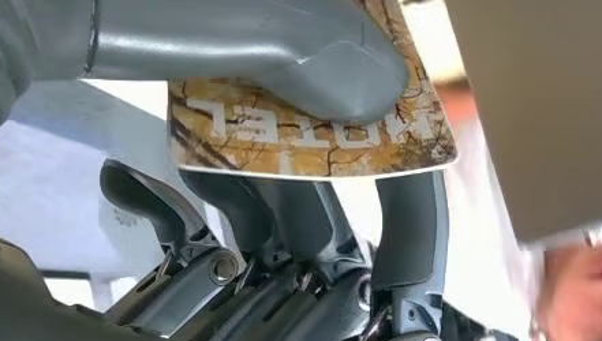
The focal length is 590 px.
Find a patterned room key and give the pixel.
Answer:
(311, 127)

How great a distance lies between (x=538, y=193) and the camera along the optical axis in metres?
0.314

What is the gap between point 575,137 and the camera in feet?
1.048

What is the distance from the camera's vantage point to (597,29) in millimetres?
343

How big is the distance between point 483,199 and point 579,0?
1.010 ft

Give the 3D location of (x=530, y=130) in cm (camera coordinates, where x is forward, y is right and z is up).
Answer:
(33.4, 13.5, 2.4)

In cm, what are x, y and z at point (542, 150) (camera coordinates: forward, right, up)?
(32.5, 13.9, 1.2)

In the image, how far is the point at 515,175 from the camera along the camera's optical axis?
32.6cm

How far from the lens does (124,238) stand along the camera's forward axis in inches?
60.66

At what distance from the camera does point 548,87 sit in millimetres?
341

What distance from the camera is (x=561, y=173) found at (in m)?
0.313

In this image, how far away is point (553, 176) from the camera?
315 mm

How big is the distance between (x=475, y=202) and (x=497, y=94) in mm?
293
